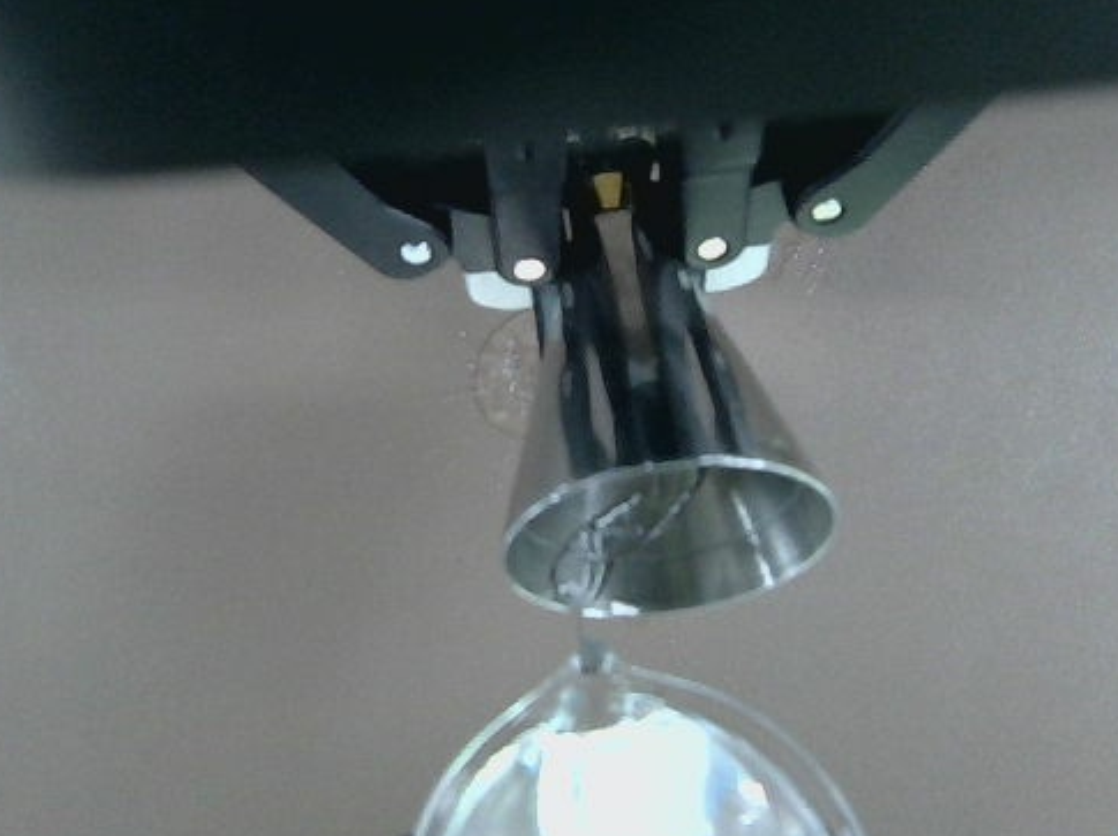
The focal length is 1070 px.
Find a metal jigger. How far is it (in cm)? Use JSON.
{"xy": [676, 427], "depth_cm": 15.3}
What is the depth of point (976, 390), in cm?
34.1
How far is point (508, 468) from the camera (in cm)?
34.6
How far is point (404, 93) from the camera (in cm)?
7.0
